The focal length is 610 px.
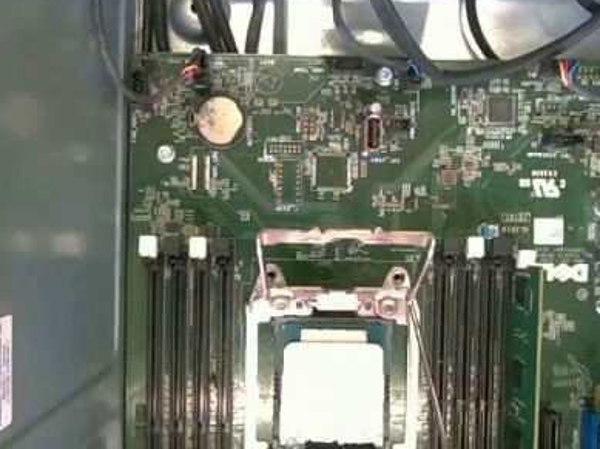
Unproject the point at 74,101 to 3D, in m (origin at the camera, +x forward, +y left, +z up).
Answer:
(0.212, 0.078, 0.043)

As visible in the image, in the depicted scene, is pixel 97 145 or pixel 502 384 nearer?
pixel 97 145

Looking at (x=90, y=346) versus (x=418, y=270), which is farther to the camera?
(x=418, y=270)

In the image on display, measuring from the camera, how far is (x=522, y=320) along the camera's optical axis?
251mm

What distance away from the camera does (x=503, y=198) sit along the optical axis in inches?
10.63

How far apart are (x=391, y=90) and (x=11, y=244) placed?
0.17 metres

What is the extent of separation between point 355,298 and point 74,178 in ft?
0.41

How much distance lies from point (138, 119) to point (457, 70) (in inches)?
5.63

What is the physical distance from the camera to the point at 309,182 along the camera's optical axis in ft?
0.89

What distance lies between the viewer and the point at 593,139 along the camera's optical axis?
26.9 cm

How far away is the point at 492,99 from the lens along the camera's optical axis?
27.0 centimetres

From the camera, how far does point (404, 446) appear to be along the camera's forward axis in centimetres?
26.9

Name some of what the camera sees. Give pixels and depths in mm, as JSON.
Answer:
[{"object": "thin metal lever", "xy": [434, 394], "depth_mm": 267}, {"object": "cpu", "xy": [332, 389], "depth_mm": 262}, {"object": "metal-framed socket", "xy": [264, 321], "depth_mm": 269}, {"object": "green motherboard", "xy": [324, 119], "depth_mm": 270}]

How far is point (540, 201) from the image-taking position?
0.27 m

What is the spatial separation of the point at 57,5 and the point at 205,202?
10.3 centimetres

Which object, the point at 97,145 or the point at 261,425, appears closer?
the point at 97,145

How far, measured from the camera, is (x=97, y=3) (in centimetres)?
22.6

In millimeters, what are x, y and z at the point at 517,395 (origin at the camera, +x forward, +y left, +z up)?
(254, -92, -72)
